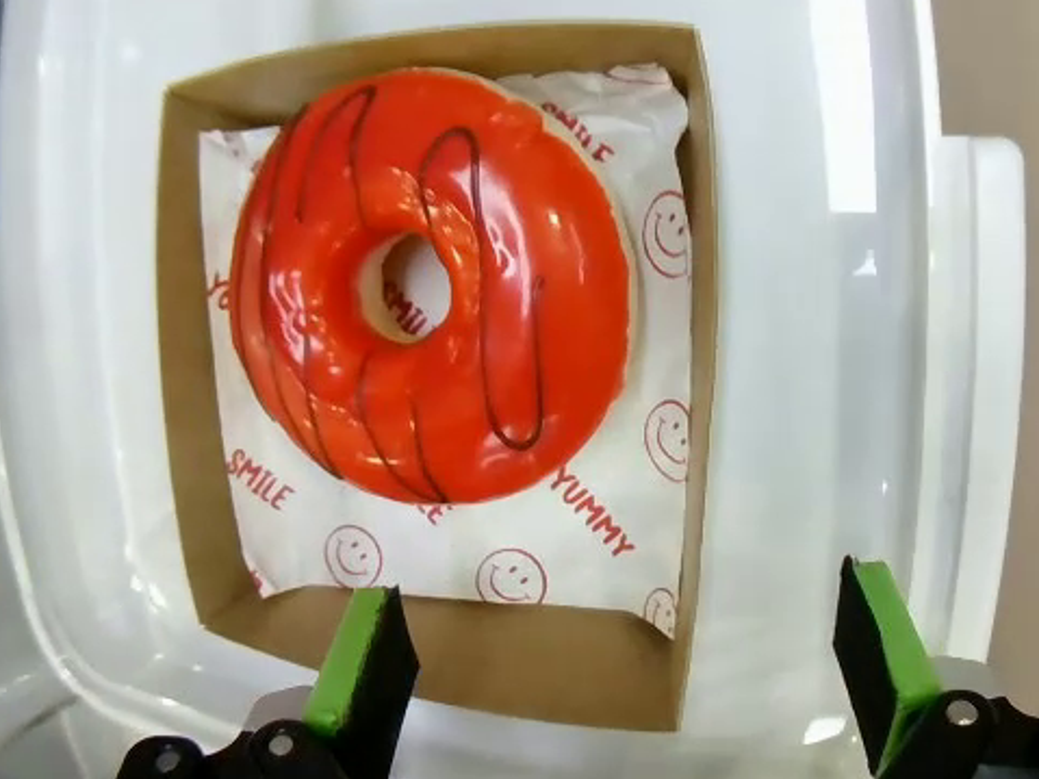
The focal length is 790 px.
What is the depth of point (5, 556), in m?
0.235
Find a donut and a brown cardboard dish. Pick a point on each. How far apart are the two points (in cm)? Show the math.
Donut: at (458, 415), depth ≈ 15.0 cm
Brown cardboard dish: at (526, 660), depth ≈ 17.8 cm
Offset across the image ≈ 6.2 cm
Depth offset = 17.8 - 15.0 = 2.8 cm
Distance = √(offset across the image² + depth offset²) = √(6.2² + 2.8²) = 6.8 cm
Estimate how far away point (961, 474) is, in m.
0.140
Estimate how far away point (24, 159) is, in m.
0.225
